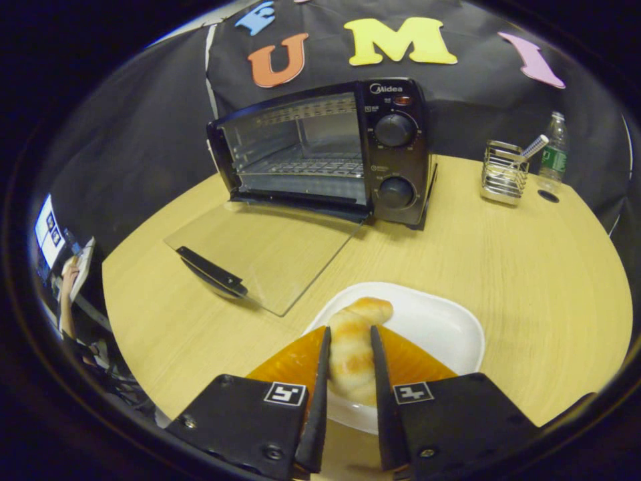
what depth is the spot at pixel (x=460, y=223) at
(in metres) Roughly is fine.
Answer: 0.26 m
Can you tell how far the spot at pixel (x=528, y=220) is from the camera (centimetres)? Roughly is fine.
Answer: 23 cm
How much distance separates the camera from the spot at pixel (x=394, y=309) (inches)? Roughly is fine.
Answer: 6 in
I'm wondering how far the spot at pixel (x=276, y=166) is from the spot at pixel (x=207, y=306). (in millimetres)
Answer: 312 mm
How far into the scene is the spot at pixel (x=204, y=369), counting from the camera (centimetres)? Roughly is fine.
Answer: 15 cm
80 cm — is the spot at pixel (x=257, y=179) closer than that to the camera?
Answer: yep
